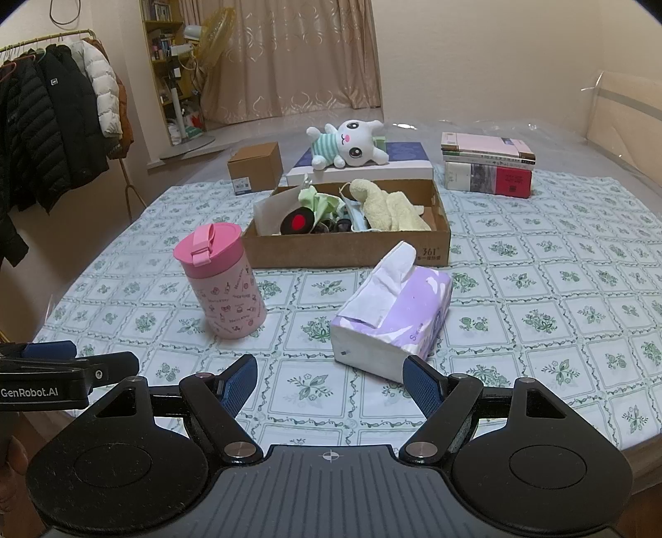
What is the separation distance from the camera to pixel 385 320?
0.987 feet

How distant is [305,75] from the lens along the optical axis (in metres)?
1.849

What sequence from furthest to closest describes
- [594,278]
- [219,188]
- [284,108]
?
[284,108] > [219,188] > [594,278]

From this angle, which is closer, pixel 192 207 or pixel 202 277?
pixel 202 277

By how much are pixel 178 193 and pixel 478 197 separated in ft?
2.924

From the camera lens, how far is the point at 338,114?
1.813m

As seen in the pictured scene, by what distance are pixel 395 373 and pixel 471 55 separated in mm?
1556

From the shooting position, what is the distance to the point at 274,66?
1.809m

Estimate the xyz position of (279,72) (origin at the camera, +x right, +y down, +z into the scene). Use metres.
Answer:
(-0.366, -1.554, 1.837)

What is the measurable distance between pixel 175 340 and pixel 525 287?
526 millimetres

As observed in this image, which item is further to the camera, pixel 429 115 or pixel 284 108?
pixel 284 108

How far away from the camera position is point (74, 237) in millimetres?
1175

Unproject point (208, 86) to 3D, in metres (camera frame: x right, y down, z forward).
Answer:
(-0.938, -1.552, 1.909)

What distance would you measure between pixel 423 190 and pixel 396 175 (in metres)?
0.108

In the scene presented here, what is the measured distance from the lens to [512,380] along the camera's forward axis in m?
0.292

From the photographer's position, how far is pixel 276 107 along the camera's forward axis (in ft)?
6.640

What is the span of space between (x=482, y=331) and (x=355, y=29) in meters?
2.125

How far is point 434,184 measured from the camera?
55.8 centimetres

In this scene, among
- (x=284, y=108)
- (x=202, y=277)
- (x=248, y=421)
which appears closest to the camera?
(x=248, y=421)

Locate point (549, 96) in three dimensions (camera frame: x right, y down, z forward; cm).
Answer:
(115.7, -99.9, 108.5)

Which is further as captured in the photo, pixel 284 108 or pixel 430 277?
pixel 284 108

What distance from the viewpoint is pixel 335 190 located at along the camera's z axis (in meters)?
0.629

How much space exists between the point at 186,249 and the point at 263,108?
84.97 inches
